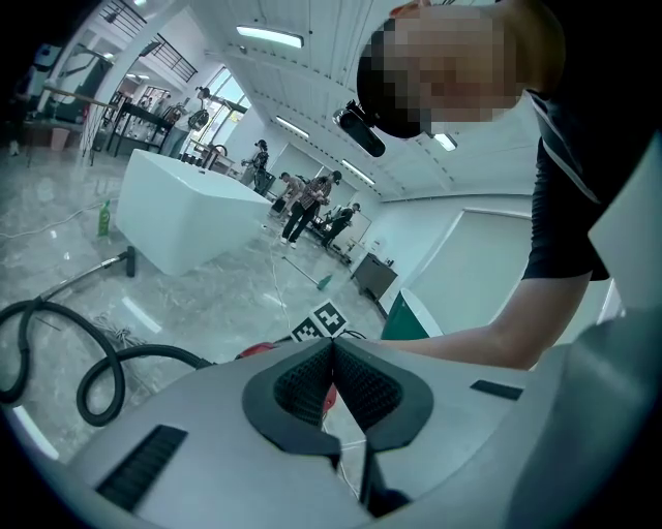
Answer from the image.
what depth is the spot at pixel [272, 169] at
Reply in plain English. From the lens, the spot at pixel [272, 169] is about 4.646m away.
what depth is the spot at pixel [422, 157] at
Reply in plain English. From the lens, the spot at pixel [422, 157] is about 2.270m away.
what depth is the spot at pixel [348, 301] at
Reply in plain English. From the lens, the spot at pixel [348, 301] is about 2.311m away.
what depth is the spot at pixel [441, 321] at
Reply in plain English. From the lens, the spot at pixel [441, 321] is about 1.899m away.
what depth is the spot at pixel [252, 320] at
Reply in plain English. From the lens, the spot at pixel [252, 320] is about 0.942m away.
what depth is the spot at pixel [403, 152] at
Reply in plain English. From the lens, the spot at pixel [403, 152] is about 2.707m away.
